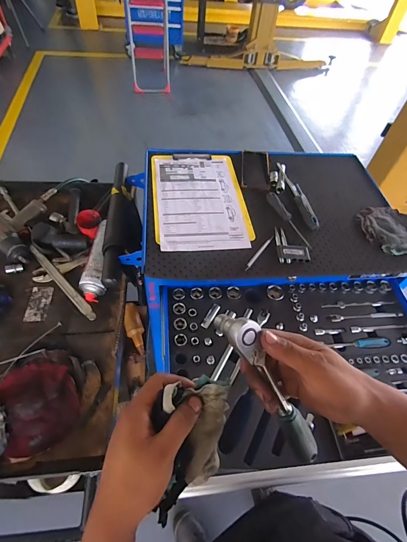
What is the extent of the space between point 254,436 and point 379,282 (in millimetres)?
499

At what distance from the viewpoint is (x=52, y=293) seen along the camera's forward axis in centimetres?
75.5

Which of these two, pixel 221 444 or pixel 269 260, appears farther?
pixel 269 260

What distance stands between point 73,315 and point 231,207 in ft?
1.559

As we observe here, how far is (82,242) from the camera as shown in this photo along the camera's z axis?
81.4cm

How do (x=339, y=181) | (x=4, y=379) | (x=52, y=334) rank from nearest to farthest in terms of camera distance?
(x=4, y=379), (x=52, y=334), (x=339, y=181)

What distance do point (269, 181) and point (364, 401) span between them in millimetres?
664

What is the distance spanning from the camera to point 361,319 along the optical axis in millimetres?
705

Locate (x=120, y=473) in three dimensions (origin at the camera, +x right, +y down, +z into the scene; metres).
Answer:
(-0.074, 0.180, 0.264)

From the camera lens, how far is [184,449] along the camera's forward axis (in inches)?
11.91

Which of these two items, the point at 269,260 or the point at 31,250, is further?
the point at 31,250

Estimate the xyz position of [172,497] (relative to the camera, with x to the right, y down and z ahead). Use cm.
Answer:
(-3.1, 22.6, 29.7)

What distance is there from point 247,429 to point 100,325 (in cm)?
40.2

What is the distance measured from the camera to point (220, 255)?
2.234 feet

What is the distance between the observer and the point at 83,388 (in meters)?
0.637

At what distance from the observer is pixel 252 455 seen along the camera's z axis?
0.519m

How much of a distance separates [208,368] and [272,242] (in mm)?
324

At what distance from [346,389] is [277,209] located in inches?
21.94

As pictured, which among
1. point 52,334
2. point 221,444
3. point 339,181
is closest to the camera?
point 221,444

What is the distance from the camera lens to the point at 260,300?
710mm

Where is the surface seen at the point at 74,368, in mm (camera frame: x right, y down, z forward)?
(-277, 209, 639)

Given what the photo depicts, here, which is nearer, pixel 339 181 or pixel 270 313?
pixel 270 313

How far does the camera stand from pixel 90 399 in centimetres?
61.1
